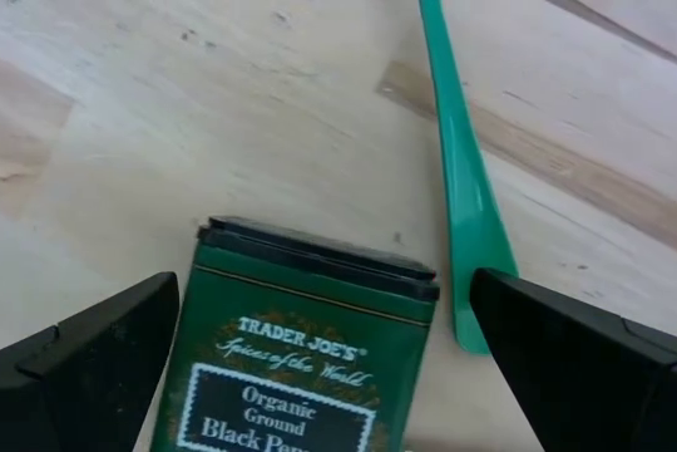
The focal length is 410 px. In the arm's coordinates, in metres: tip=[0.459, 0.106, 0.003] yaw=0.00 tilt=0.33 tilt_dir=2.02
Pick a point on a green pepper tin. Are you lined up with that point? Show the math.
Green pepper tin: at (293, 345)
Where the gripper would land: (337, 294)
Offset right in the image ~ -0.009 m
Offset up in the image ~ -0.007 m
Image right, in the arm's axes = (cos(yaw), sin(yaw)) = (cos(0.00), sin(0.00)) = (1.000, 0.000)
Image up, in the arm's axes = (-sin(yaw), cos(yaw)) = (0.000, 1.000)
Move = offset right * image right + offset up * image up = -0.009 * (1.000, 0.000) + (-0.007) * (0.000, 1.000) = (-0.009, -0.007) m
New position = tip + move = (0.459, 0.106) + (-0.009, -0.007) = (0.450, 0.099) m
Length of the move = sqrt((-0.009)**2 + (-0.007)**2) = 0.011 m
Lined up (within 0.02 m)? 0.011 < 0.02, so yes
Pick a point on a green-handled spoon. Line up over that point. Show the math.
Green-handled spoon: at (464, 226)
Where the gripper would land: (337, 294)
Offset right in the image ~ 0.034 m
Offset up in the image ~ 0.018 m
Image right, in the arm's axes = (cos(yaw), sin(yaw)) = (cos(0.00), sin(0.00)) = (1.000, 0.000)
Image up, in the arm's axes = (-sin(yaw), cos(yaw)) = (0.000, 1.000)
Move = offset right * image right + offset up * image up = 0.034 * (1.000, 0.000) + 0.018 * (0.000, 1.000) = (0.034, 0.018) m
New position = tip + move = (0.459, 0.106) + (0.034, 0.018) = (0.493, 0.124) m
Length of the move = sqrt(0.034**2 + 0.018**2) = 0.038 m
Lined up to begin with (within 0.02 m)? 0.038 >= 0.02, so no
